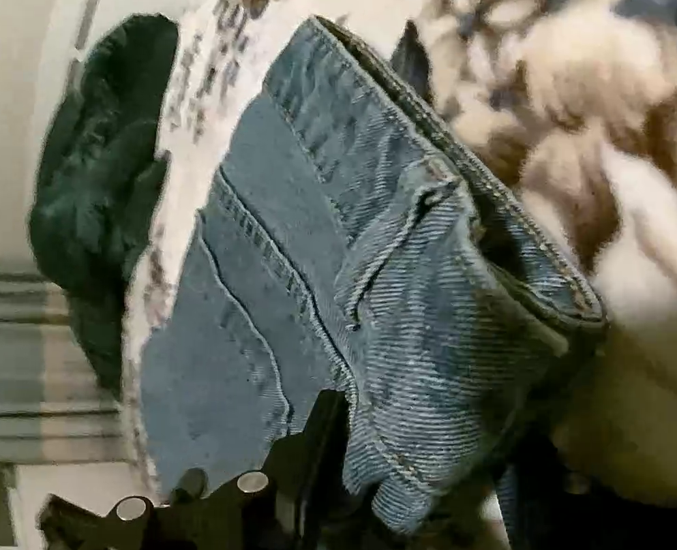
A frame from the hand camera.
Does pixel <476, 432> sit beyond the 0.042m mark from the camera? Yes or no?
Yes

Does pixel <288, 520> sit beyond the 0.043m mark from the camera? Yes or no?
Yes

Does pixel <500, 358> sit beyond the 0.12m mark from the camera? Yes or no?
No

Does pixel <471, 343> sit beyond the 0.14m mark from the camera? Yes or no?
No

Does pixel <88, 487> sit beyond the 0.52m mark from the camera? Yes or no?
Yes

